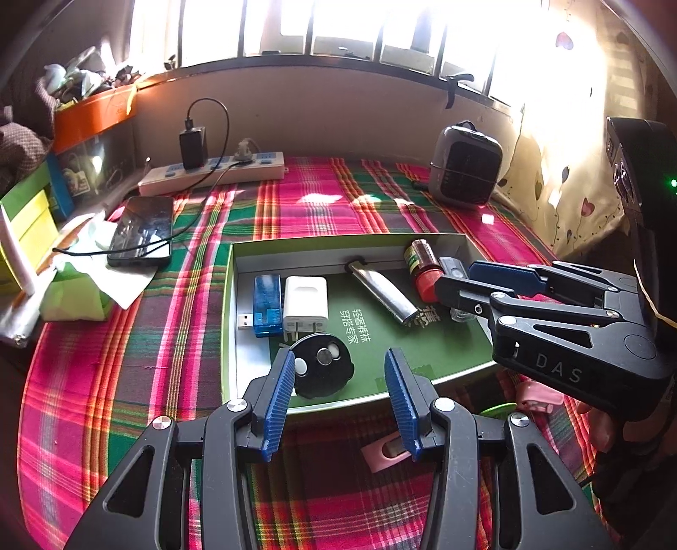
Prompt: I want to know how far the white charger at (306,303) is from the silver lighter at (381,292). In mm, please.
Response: approx 67 mm

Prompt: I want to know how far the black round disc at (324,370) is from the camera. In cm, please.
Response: I'd estimate 15.6 cm.

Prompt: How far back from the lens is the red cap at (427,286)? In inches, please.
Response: The red cap at (427,286) sits about 8.4 in away.

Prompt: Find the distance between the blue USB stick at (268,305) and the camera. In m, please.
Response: That's 0.188 m.

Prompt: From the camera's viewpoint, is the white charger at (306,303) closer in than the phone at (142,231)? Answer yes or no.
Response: yes

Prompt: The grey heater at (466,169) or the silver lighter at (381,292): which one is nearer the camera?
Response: Looks like the silver lighter.

